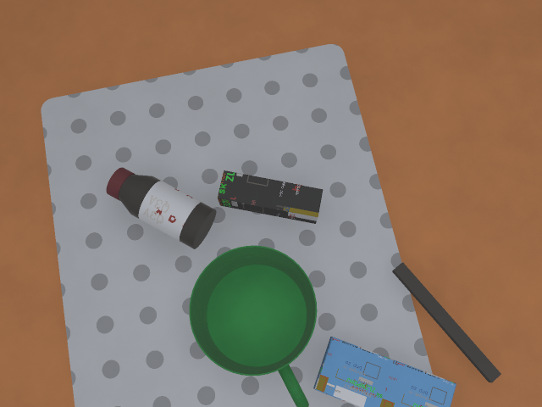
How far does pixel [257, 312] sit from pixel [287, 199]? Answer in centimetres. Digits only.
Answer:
11.1
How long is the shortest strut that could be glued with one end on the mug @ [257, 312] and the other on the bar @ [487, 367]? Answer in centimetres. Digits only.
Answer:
8.9
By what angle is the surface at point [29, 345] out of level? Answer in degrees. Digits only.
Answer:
0
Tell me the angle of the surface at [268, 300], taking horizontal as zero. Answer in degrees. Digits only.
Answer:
0
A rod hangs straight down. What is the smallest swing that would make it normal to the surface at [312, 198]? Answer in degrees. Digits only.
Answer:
0
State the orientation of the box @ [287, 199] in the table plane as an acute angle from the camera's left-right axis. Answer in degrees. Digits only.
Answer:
11
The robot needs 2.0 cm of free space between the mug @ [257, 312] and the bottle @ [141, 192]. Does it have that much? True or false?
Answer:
True
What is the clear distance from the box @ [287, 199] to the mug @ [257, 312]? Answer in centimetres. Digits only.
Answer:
4.9
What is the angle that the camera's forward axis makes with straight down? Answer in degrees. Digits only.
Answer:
14
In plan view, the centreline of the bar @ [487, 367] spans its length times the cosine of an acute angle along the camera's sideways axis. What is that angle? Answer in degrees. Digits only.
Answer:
51
